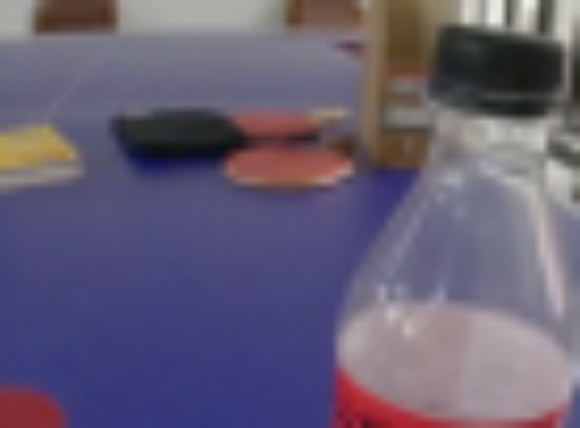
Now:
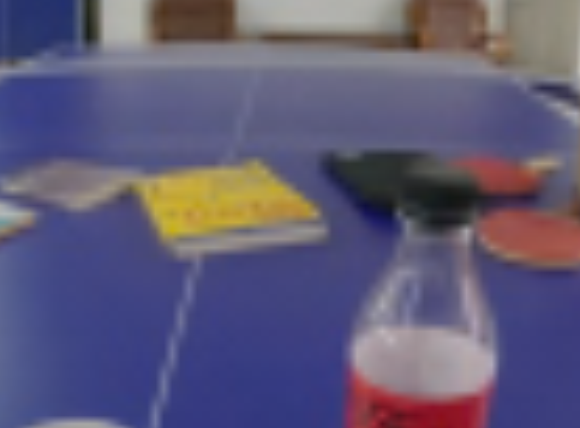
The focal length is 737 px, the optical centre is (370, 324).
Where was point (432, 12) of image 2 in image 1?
[308, 12]
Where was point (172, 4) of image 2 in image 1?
[55, 14]
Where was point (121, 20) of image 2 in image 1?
[6, 32]
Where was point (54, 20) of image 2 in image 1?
out of view
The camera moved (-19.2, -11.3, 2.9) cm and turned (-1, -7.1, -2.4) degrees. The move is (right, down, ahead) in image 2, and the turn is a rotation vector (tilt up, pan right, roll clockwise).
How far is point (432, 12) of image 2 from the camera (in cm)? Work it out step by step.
In image 1: (308, 12)
Lens distortion: too large to triangulate
Depth by eye ≈ 573.3 cm
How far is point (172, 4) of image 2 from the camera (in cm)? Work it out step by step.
In image 1: (55, 14)
Lens distortion: too large to triangulate
Depth by eye ≈ 541.3 cm
